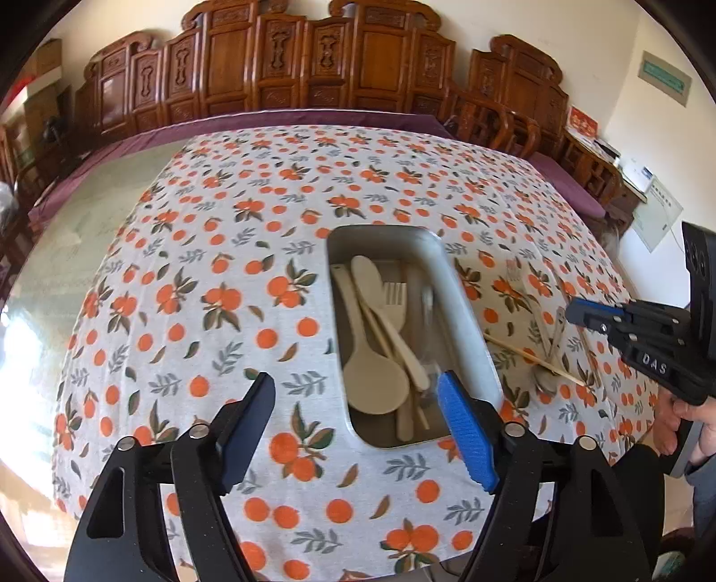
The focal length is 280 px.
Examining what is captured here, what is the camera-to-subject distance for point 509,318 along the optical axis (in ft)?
0.98

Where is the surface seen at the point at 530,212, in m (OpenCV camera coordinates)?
(0.355, -0.189, 0.463)

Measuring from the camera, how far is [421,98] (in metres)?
1.02

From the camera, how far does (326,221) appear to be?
354 mm

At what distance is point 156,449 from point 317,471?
0.15m

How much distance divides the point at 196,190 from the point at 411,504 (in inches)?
20.29

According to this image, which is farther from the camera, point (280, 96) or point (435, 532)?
point (280, 96)

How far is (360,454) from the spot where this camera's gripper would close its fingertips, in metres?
0.11

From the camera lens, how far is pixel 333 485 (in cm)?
18.3

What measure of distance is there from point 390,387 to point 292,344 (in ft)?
0.33

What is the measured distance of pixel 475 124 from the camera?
32.60 inches

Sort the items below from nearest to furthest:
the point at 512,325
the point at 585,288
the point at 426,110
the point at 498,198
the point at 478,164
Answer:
the point at 512,325
the point at 585,288
the point at 498,198
the point at 478,164
the point at 426,110

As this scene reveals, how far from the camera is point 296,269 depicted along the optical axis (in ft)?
0.99

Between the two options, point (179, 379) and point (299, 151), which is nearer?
point (179, 379)

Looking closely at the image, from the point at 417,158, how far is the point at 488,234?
0.806 ft

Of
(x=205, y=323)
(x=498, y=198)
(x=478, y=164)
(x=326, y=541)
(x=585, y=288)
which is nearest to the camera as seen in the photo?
(x=326, y=541)

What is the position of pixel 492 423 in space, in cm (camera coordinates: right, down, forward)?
(4.7, 4.1, 8.1)

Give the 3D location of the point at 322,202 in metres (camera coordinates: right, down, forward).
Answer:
(-0.050, -0.148, 0.378)

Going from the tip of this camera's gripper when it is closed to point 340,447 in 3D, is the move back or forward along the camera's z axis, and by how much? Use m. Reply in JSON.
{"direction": "forward", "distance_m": 0.072}

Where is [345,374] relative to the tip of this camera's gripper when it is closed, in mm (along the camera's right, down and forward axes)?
(-10, 22, 92)

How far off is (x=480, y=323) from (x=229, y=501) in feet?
1.00

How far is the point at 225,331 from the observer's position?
9.74 inches

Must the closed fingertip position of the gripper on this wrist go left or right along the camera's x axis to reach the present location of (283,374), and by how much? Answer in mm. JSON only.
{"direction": "left", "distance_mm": 65}

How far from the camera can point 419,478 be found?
19.2 cm

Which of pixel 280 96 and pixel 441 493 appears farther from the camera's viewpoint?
pixel 280 96

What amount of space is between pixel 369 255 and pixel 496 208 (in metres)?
0.30

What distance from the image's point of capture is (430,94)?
3.276ft
